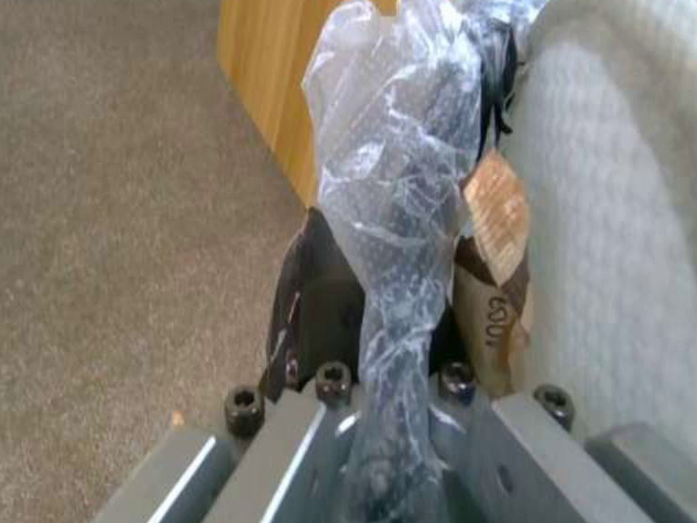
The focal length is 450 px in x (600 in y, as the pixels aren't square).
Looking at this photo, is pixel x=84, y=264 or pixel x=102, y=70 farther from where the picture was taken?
Pixel x=102, y=70.
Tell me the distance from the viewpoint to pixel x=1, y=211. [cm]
46.1 cm.
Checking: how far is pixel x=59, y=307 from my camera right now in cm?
43.0 cm.
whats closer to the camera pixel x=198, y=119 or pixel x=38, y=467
Pixel x=38, y=467.
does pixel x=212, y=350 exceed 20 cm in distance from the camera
Yes.
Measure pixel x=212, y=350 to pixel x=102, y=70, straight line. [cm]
38.0 cm.
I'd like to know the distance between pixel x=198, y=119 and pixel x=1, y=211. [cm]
26.2 cm.
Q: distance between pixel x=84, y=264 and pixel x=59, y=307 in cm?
4.7 cm.
